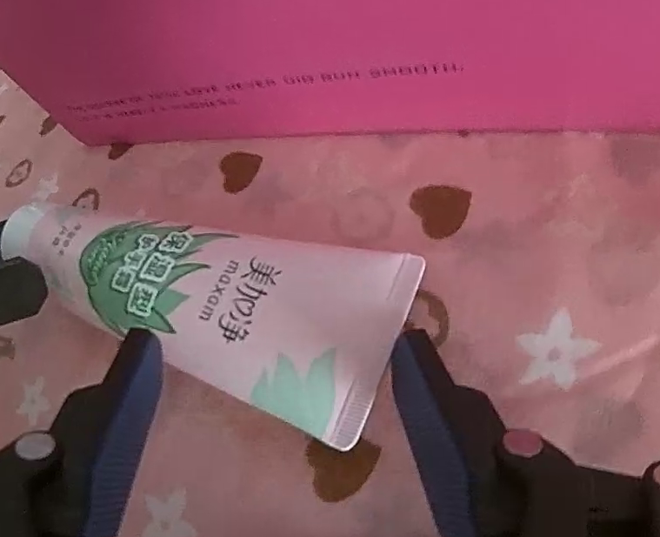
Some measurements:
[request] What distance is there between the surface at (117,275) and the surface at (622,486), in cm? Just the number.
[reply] 14
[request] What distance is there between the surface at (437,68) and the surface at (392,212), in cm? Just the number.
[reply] 4
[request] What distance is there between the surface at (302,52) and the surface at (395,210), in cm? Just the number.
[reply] 6
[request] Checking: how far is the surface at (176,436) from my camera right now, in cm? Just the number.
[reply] 15
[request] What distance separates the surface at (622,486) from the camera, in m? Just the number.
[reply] 0.07
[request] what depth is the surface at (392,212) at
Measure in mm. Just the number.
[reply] 160
